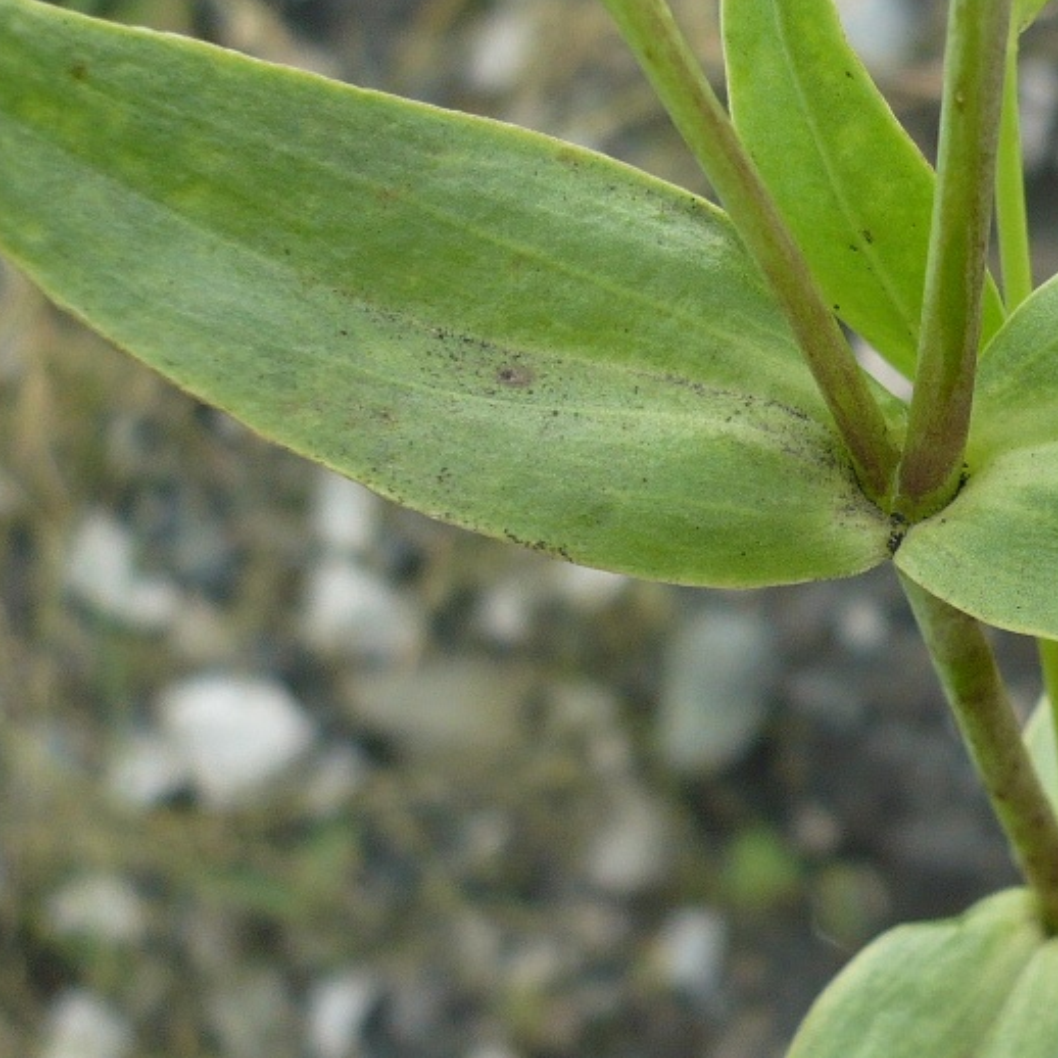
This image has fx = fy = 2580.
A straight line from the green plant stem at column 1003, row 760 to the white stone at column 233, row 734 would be 15.0 centimeters long.
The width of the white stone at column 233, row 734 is 1.3 centimeters.
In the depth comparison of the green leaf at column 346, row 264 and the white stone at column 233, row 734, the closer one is the green leaf.
